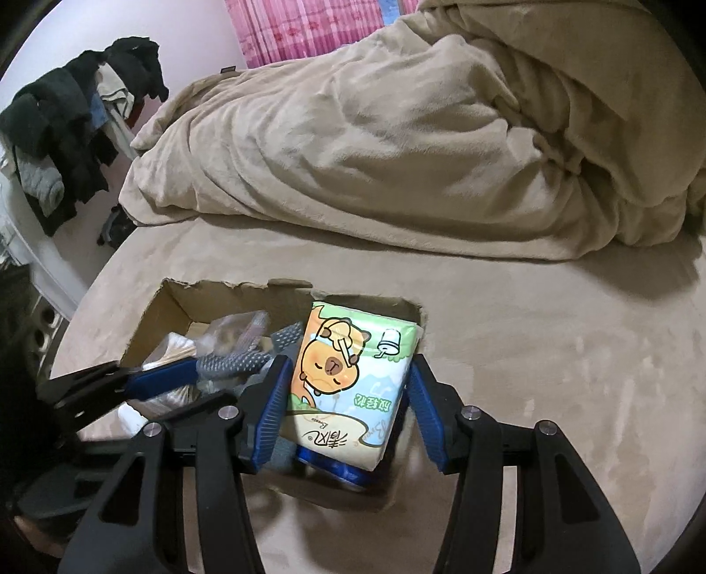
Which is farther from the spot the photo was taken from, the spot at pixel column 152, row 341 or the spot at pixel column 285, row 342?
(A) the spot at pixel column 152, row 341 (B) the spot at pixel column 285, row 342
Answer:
(A) the spot at pixel column 152, row 341
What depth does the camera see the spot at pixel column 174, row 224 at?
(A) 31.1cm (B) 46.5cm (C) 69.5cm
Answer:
(B) 46.5cm
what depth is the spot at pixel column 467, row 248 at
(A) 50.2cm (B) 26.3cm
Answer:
(B) 26.3cm
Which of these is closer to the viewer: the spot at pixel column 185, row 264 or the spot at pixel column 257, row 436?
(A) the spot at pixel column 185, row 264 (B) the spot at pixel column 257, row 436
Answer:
(B) the spot at pixel column 257, row 436
